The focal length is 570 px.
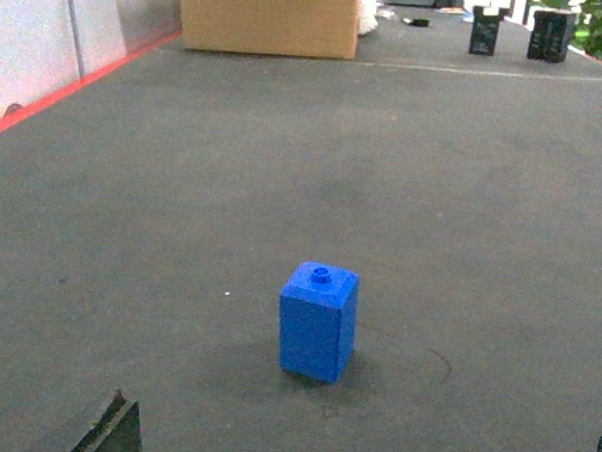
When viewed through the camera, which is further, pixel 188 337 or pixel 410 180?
pixel 410 180

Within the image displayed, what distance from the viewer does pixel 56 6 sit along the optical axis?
1130mm

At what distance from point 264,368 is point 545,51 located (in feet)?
4.95

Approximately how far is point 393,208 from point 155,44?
1.21 meters

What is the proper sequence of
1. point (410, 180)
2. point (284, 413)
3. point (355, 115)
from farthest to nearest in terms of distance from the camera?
1. point (355, 115)
2. point (410, 180)
3. point (284, 413)

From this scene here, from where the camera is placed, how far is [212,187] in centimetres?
71.1

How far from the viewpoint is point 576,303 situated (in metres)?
0.49

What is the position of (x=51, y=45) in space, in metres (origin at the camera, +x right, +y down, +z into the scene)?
(-0.470, -0.339, 1.114)

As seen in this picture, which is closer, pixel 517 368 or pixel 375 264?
pixel 517 368

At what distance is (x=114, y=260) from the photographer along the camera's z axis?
0.55 metres

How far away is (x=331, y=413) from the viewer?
0.37 meters

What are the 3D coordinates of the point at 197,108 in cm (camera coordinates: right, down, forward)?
(-18.4, -20.7, 103.5)

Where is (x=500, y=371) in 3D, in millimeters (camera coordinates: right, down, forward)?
(148, 108, 406)

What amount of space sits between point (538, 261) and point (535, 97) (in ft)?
2.47

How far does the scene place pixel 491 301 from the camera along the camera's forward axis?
49.2 cm

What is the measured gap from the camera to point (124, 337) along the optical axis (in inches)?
17.26

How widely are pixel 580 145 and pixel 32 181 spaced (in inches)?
32.26

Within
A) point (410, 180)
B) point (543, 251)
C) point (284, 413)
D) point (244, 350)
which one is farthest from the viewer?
point (410, 180)

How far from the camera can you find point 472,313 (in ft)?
1.55

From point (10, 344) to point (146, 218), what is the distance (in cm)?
22.7

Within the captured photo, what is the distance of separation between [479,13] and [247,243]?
1.28m

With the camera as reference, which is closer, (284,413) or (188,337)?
(284,413)

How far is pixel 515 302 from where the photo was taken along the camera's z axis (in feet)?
1.61
